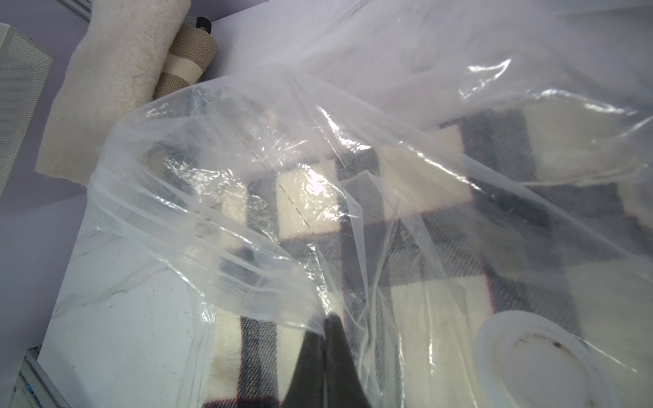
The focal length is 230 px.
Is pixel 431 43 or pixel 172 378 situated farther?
pixel 172 378

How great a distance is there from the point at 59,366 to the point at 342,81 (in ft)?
2.310

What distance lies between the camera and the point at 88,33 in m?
0.371

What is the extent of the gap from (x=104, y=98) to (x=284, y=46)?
0.266m

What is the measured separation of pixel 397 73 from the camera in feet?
0.858

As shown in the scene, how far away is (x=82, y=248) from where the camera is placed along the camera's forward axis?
501 millimetres

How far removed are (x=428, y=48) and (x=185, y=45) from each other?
14.21 inches

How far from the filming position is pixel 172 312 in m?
0.342

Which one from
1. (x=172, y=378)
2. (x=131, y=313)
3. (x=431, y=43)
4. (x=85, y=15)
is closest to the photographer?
(x=431, y=43)

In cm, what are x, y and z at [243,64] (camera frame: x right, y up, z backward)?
(-13.4, 21.9, -38.8)

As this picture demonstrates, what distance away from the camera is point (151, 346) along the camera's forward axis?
347mm

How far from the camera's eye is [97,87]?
1.086 feet

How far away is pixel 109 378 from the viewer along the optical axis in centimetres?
37.1

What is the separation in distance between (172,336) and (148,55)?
377 mm

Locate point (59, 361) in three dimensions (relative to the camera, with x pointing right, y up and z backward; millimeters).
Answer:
(-513, -288, -444)

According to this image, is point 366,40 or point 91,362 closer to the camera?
point 366,40

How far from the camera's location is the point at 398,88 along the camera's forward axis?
0.256 metres
